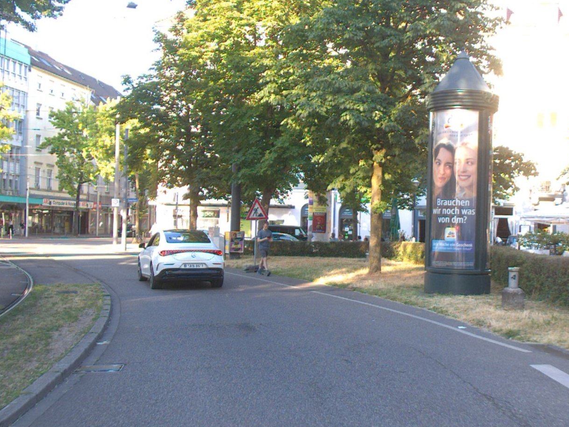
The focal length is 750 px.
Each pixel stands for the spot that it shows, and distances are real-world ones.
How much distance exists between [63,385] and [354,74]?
45.0ft

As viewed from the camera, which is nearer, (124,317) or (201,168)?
(124,317)

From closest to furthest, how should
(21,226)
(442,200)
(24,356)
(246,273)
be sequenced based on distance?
(24,356), (442,200), (246,273), (21,226)

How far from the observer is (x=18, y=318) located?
13.1 m

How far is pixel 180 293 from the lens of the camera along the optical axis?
18614mm

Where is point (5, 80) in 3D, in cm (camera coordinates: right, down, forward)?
(-2916, -1322, 8209)

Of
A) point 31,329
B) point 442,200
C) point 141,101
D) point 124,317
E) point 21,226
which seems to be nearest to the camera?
point 31,329

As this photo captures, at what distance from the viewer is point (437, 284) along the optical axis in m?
16.8

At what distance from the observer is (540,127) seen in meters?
61.3

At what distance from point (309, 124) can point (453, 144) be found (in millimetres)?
6069

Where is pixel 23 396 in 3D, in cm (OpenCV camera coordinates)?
(-233, 157, 696)

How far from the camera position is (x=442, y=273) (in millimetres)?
16766

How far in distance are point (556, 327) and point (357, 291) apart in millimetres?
8213

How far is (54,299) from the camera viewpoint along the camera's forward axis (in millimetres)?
16011

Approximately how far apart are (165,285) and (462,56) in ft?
29.1

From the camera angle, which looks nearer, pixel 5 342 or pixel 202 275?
pixel 5 342

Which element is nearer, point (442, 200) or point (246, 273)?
point (442, 200)

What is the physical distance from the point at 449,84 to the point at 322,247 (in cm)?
1998

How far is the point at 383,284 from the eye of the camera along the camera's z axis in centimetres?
1899

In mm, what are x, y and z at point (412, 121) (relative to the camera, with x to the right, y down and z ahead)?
(3377, -2317, 19634)

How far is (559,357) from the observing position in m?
8.78

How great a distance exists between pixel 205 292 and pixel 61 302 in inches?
152

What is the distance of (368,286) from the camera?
19467 mm
